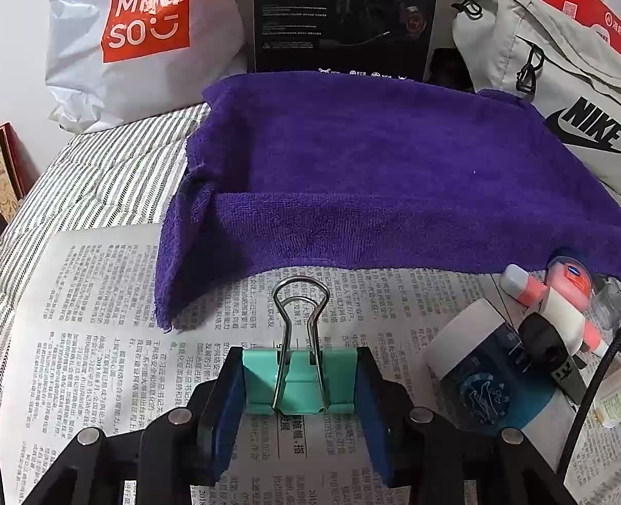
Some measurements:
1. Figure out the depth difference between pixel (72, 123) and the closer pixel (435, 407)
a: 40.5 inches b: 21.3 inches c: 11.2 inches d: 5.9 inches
d: 5.9 inches
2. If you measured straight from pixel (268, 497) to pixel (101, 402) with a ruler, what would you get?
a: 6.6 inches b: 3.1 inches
b: 3.1 inches
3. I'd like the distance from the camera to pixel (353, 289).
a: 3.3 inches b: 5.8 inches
b: 5.8 inches
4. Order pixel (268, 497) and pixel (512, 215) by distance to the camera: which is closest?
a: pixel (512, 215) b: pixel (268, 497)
b: pixel (268, 497)
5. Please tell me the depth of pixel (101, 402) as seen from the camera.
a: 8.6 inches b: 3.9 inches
b: 3.9 inches
